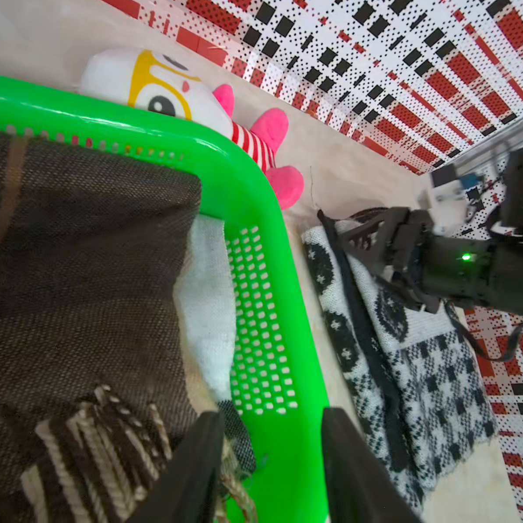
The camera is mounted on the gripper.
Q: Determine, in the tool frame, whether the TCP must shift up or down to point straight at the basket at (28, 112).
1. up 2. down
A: 1.
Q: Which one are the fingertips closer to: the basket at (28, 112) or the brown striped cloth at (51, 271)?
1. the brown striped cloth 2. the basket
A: 1.
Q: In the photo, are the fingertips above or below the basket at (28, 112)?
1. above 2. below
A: 2.
